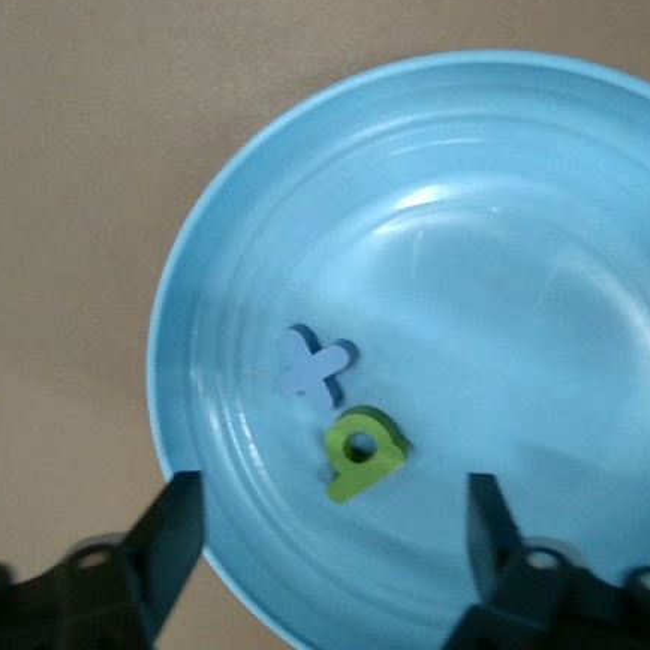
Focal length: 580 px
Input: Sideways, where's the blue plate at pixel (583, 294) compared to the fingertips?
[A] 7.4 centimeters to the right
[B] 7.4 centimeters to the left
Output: A
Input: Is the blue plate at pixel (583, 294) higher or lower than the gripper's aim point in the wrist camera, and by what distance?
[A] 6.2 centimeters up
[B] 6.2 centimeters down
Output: A
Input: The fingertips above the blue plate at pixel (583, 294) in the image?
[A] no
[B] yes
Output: A
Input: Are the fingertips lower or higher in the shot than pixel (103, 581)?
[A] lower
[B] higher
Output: B
